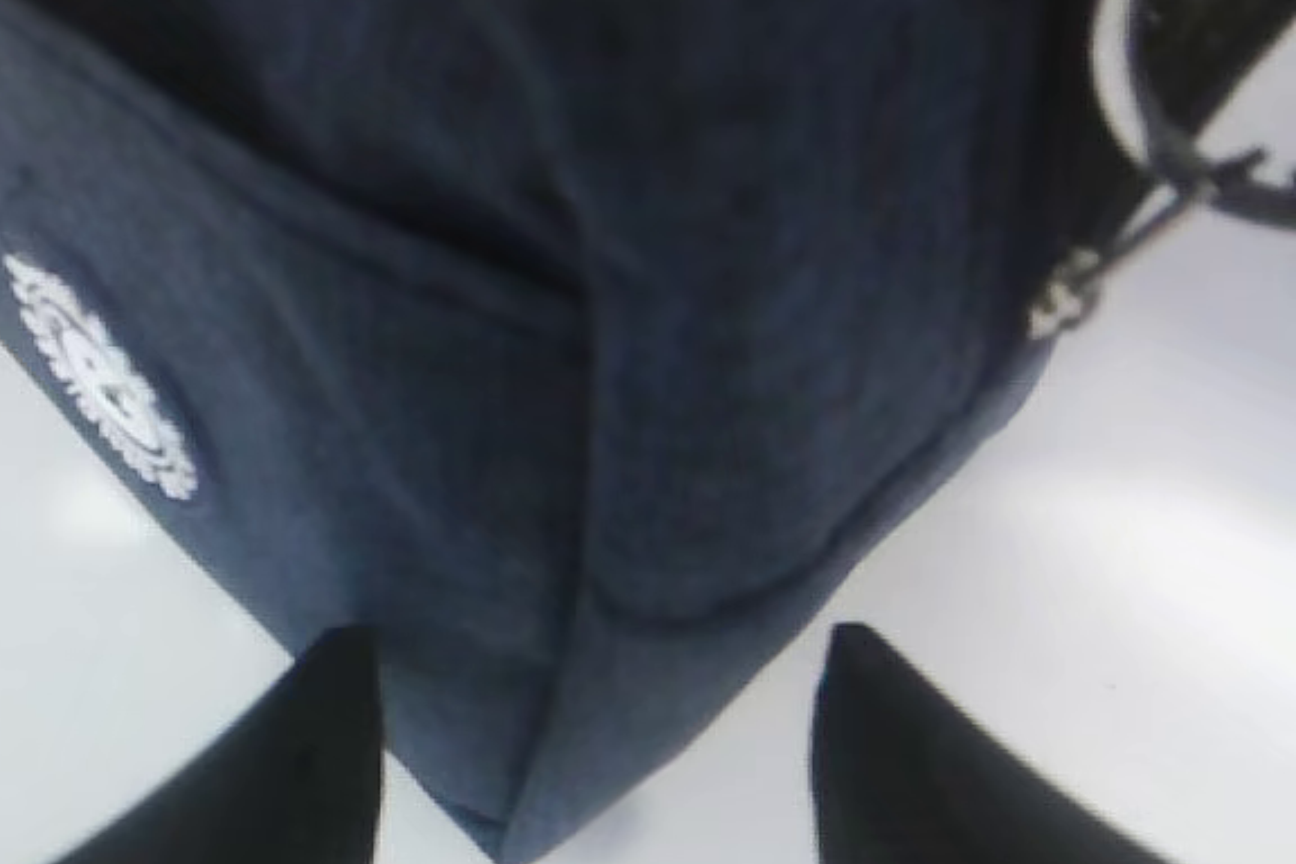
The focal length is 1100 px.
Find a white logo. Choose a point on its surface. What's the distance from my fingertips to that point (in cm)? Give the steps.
Where the fingertips would meet: at (601, 737), depth ≈ 12.0 cm
White logo: at (118, 419), depth ≈ 13.5 cm
Ahead = object depth - fingertip depth = 13.5 - 12.0 = 1.5 cm
Right of the fingertips ≈ -5.8 cm
Down from the fingertips ≈ -3.4 cm
Distance = √(ahead² + right² + down²) = √(1.5² + (-5.8)² + (-3.4)²) = 6.9 cm
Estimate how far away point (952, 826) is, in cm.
8.1
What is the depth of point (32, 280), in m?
0.13
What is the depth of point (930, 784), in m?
0.09
